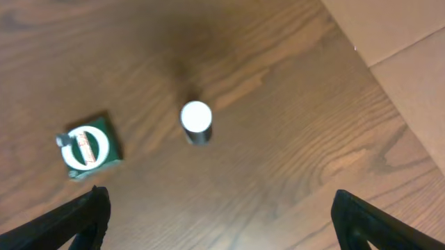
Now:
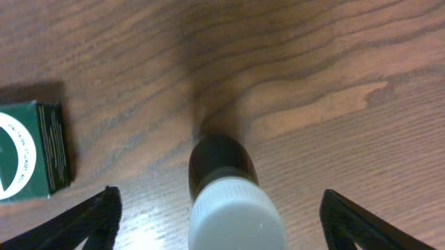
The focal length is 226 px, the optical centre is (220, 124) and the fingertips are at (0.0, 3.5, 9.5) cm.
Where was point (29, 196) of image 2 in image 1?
[109, 162]
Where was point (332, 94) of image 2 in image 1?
[244, 81]
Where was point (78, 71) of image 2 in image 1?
[115, 101]
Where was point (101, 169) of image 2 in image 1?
[136, 148]
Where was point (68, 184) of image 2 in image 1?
[123, 158]
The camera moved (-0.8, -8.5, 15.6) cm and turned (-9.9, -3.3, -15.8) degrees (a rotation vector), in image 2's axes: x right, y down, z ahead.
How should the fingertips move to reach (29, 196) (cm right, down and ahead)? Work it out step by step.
Match in image 1: (109, 162)
Lens distortion: small
With the camera's turn undone = (109, 162) rotated by (9.9, 3.3, 15.8) degrees = (124, 94)
Shift in y = 94 − 196 = -102 px
Pixels from centre = 94 − 124 = -30 px
Depth = (focal length × move down − pixels from centre × move ahead) ÷ shift = (226 × (-8.5) − (-30) × 15.6) ÷ (-102) = (-1921 − (-468)) ÷ (-102) = -1453 ÷ (-102) = 14.2 cm
Right of the camera = (x − centre x) × depth ÷ focal length = (29 − 220) × 14.2 ÷ 226 = -12.0 cm
Down from the camera = (y − centre y) × depth ÷ focal length = (196 − 124) × 14.2 ÷ 226 = 4.5 cm
From the fingertips = (right, down, depth) − fingertips = (-12.0, 4.5, 14.2) − (0.0, 3.5, 9.5) = (-12.0, 1.0, 4.7) cm
Between the fingers? no
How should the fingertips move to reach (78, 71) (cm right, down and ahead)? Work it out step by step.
Match in image 1: (115, 101)
Lens distortion: small
With the camera's turn undone = (115, 101) rotated by (9.9, 3.3, 15.8) degrees = (142, 35)
Shift in x = 142 − 78 = 64 px
Pixels from centre = 142 − 220 = -78 px
Depth = (focal length × move right − pixels from centre × move ahead) ÷ shift = (226 × (-0.8) − (-78) × 15.6) ÷ 64 = (-180.8 − (-1216.8)) ÷ 64 = 1036 ÷ 64 = 16.2 cm
Right of the camera = (x − centre x) × depth ÷ focal length = (78 − 220) × 16.2 ÷ 226 = -10.2 cm
Down from the camera = (y − centre y) × depth ÷ focal length = (71 − 124) × 16.2 ÷ 226 = -3.8 cm
From the fingertips = (right, down, depth) − fingertips = (-10.2, -3.8, 16.2) − (0.0, 3.5, 9.5) = (-10.2, -7.3, 6.7) cm
Between the fingers? no
